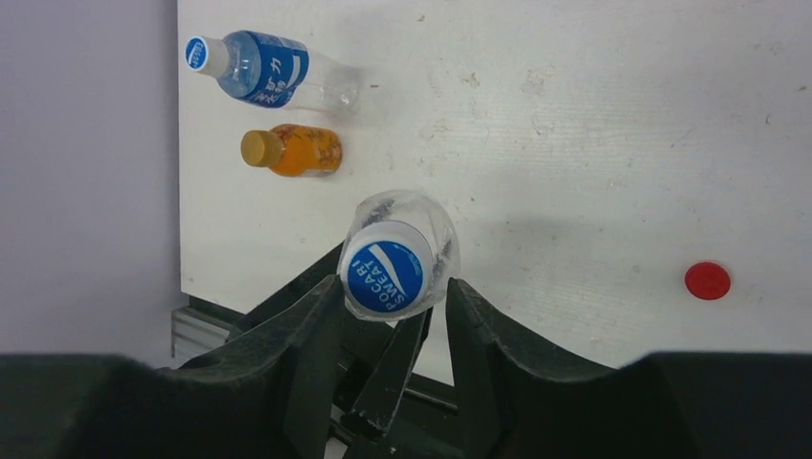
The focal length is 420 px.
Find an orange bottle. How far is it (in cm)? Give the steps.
Position in the image: (294, 148)
Opposite edges: (241, 150), (341, 150)
Size in pixels = 341 − 241 = 100 px
Physical size ≈ 12.2 cm
Distance from the camera = focal length × physical size / size in pixels = 420 × 12.2 / 100 = 51.2 cm
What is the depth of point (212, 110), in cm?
65.1
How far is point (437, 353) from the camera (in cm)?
49.9
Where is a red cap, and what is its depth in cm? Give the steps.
Position in the image: (706, 276)
Opposite edges: (699, 263), (716, 298)
Size in pixels = √((716 − 699)² + (298 − 263)²) = 39 px
Physical size ≈ 3.2 cm
Distance from the camera = focal length × physical size / size in pixels = 420 × 3.2 / 39 = 34.5 cm
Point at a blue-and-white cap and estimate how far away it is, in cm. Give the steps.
Position in the image: (384, 270)
Opposite edges: (385, 222), (385, 319)
Size in pixels = 319 − 222 = 97 px
Physical size ≈ 3.2 cm
Distance from the camera = focal length × physical size / size in pixels = 420 × 3.2 / 97 = 13.9 cm
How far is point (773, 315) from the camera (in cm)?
33.9
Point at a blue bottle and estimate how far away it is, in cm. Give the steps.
Position in the image: (272, 74)
Opposite edges: (263, 107), (278, 38)
Size in pixels = √((278 − 263)² + (107 − 38)²) = 71 px
Physical size ≈ 6.8 cm
Distance from the camera = focal length × physical size / size in pixels = 420 × 6.8 / 71 = 40.2 cm
